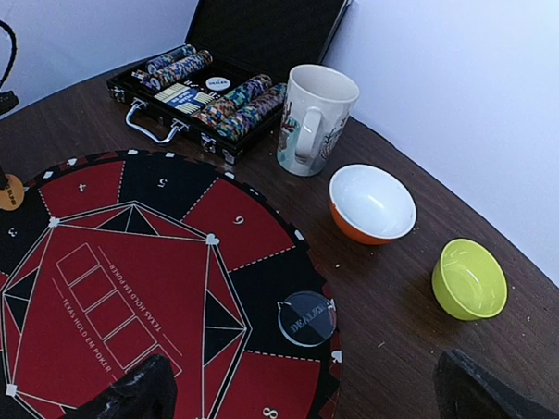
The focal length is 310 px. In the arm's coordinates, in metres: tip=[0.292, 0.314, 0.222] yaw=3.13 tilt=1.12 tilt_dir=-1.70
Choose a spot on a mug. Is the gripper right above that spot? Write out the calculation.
Mug: at (313, 80)
Spot straight below the gripper: (252, 410)
Offset right in the image ≈ 0.038 m
Offset up in the image ≈ 0.384 m
Image right, in the arm's axes = (cos(yaw), sin(yaw)) = (cos(3.13), sin(3.13)) = (-1.000, 0.012)
Image up, in the arm's axes = (-sin(yaw), cos(yaw)) = (-0.012, -1.000)
Move = offset right × image right + offset up × image up = 0.038 × (-1.000, 0.012) + 0.384 × (-0.012, -1.000) = (-0.043, -0.384) m
Target = tip + move = (0.292, 0.314) + (-0.043, -0.384) = (0.249, -0.070) m
Length of the move = √((-0.043)² + (-0.384)²) = 0.386 m
Lined up (within 0.02 m)? 0.386 ≥ 0.02, so no
